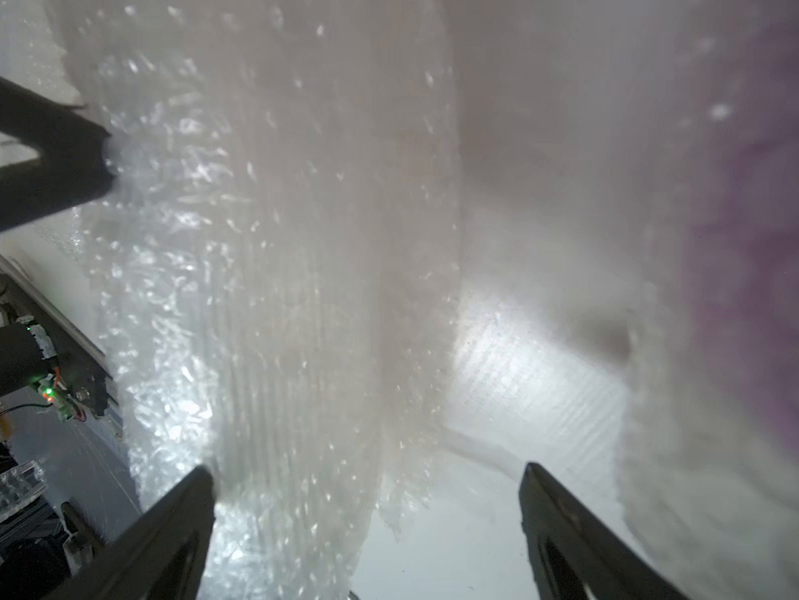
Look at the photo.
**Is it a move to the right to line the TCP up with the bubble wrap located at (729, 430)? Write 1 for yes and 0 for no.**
1

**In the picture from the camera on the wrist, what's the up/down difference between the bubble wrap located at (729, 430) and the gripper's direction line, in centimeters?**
0.7 cm up.

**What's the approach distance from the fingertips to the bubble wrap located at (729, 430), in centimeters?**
1.4 cm.

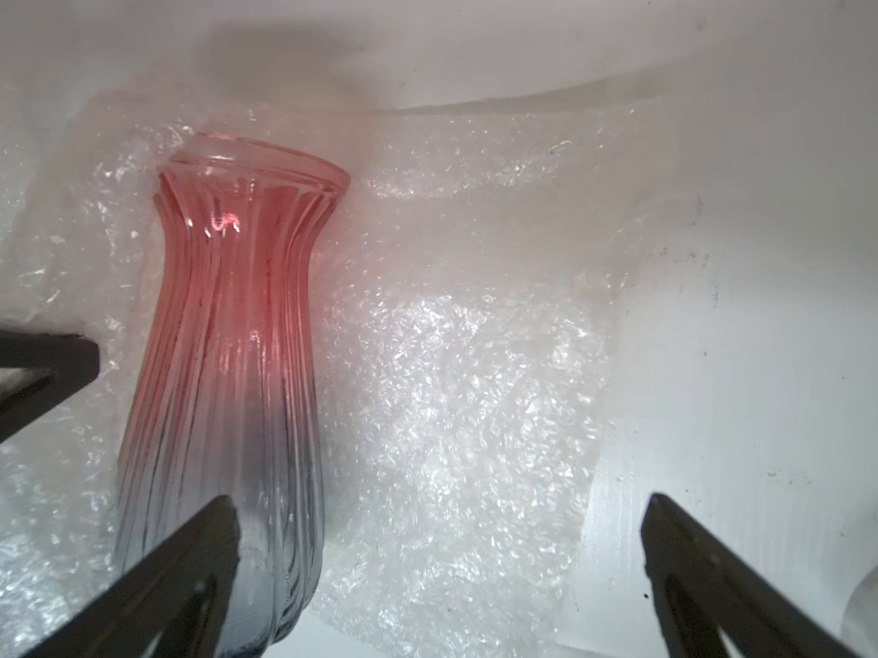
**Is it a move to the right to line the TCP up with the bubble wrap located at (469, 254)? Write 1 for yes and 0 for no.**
1

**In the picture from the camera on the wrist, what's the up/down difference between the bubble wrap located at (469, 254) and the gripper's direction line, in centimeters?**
1.0 cm up.

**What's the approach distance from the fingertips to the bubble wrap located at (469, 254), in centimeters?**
13.7 cm.

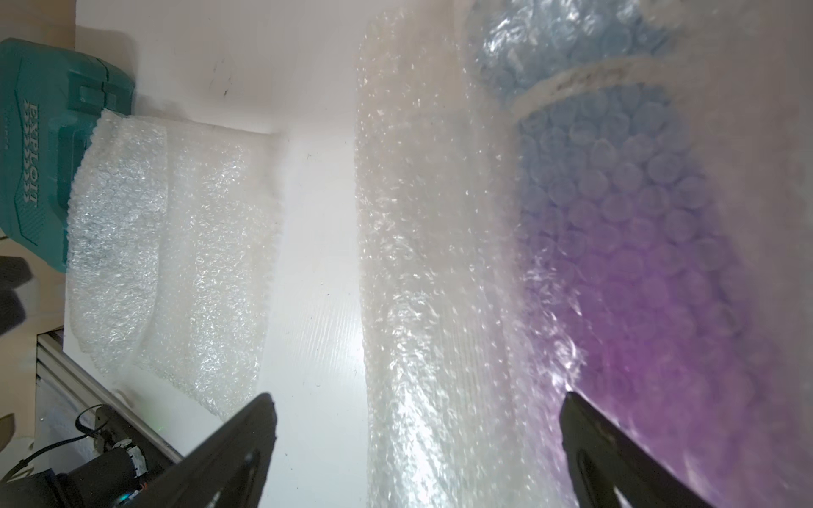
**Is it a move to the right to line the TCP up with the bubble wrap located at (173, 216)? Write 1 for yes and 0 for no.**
0

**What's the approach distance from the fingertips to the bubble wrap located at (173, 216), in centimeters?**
23.9 cm.

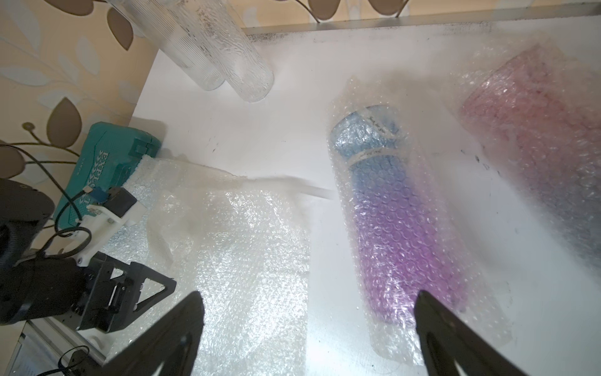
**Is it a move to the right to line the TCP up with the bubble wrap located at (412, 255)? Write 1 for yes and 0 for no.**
1

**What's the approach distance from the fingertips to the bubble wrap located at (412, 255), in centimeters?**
9.5 cm.

